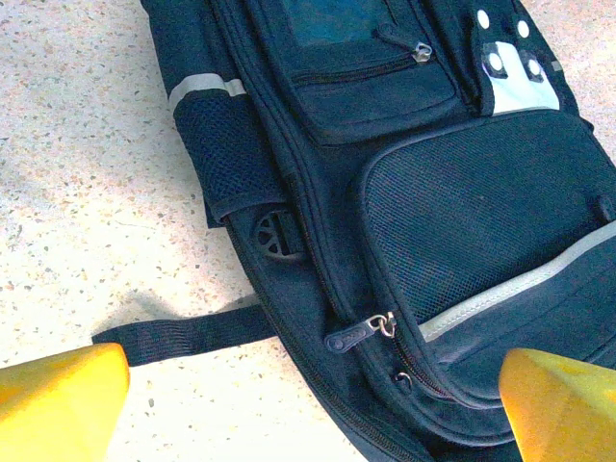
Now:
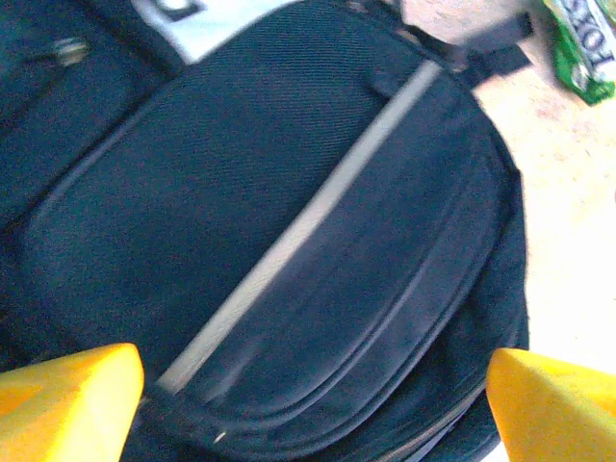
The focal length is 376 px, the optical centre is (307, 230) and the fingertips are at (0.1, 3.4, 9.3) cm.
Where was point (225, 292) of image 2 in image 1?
[473, 291]
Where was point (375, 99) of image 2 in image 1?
[594, 216]
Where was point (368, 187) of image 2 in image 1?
[575, 275]
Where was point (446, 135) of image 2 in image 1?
out of view
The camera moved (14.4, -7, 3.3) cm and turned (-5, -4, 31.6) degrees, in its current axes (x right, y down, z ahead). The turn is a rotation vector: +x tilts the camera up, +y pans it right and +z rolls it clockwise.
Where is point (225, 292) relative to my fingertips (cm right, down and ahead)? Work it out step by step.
In image 1: (473, 291)
Lens distortion: small
Without the rotation = (473, 291) rotated by (5, 4, -31.6) degrees = (503, 155)
Parallax in x = 503 − 225 = 278 px
Pixels from centre = 503 − 307 = 196 px
Depth = (focal length × move right − pixels from centre × move ahead) / parallax = (376 × 14.4 − 196 × 3.3) / 278 = (5414.4 − 646.8) / 278 = 4767.6 / 278 = 17.1 cm
Right of the camera = (x − centre x) × depth / focal length = (225 − 307) × 17.1 / 376 = -3.7 cm
Down from the camera = (y − centre y) × depth / focal length = (292 − 230) × 17.1 / 376 = 2.8 cm
From the fingertips = (right, down, depth) − fingertips = (-3.7, 2.8, 17.1) − (0.1, 3.4, 9.3) = (-3.8, -0.6, 7.8) cm
Between the fingers? no
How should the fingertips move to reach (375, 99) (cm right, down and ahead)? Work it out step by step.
In image 1: (594, 216)
Lens distortion: small
Without the rotation = (594, 216) rotated by (5, 4, -31.6) degrees = (581, 14)
Parallax in x = 581 − 375 = 206 px
Pixels from centre = 581 − 307 = 274 px
Depth = (focal length × move right − pixels from centre × move ahead) / parallax = (376 × 14.4 − 274 × 3.3) / 206 = (5414.4 − 904.2) / 206 = 4510.2 / 206 = 21.9 cm
Right of the camera = (x − centre x) × depth / focal length = (375 − 307) × 21.9 / 376 = 4.0 cm
Down from the camera = (y − centre y) × depth / focal length = (99 − 230) × 21.9 / 376 = -7.6 cm
From the fingertips = (right, down, depth) − fingertips = (4.0, -7.6, 21.9) − (0.1, 3.4, 9.3) = (3.9, -11.0, 12.6) cm
Between the fingers? no
